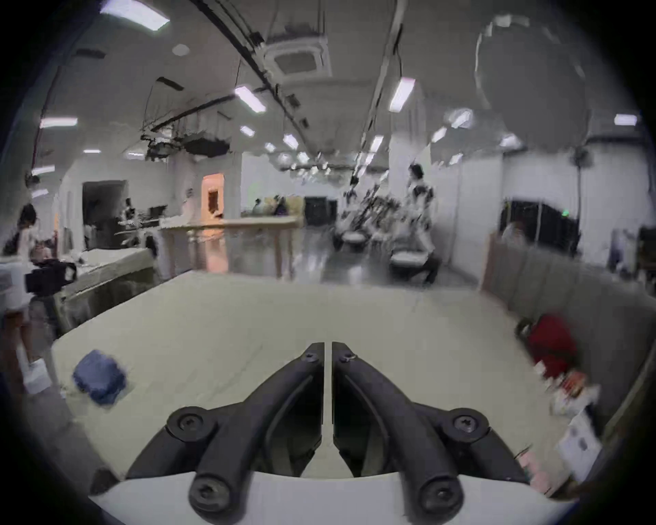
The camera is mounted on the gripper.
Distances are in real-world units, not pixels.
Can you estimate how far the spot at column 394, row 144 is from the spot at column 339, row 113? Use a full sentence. Measured in 3D, the distance from the spot at column 339, row 113 to the spot at column 394, row 144 is 3.13 metres.
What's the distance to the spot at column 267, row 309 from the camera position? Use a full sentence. In this image, the depth of the spot at column 267, row 309 is roughly 0.80 metres.
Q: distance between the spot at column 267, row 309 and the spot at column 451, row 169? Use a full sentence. Measured point to point, the spot at column 267, row 309 and the spot at column 451, row 169 are 3.71 metres apart.
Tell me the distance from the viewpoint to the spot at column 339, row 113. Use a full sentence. The estimated depth of the spot at column 339, row 113 from the camera is 6.27 metres.
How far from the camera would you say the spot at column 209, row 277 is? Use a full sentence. The spot at column 209, row 277 lies at roughly 1.11 metres from the camera.
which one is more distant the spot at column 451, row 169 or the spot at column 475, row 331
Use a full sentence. Ranking the spot at column 451, row 169 and the spot at column 475, row 331 by depth, the farther comes out as the spot at column 451, row 169.
